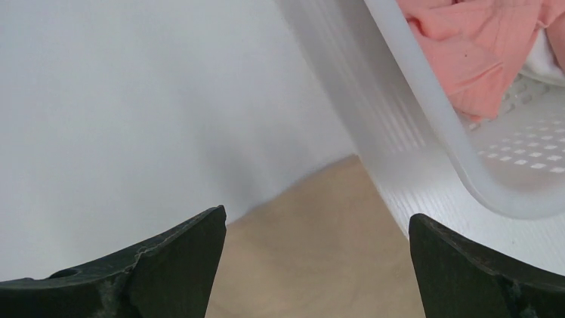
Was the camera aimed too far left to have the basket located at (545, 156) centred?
yes

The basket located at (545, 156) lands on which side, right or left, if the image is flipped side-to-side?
left

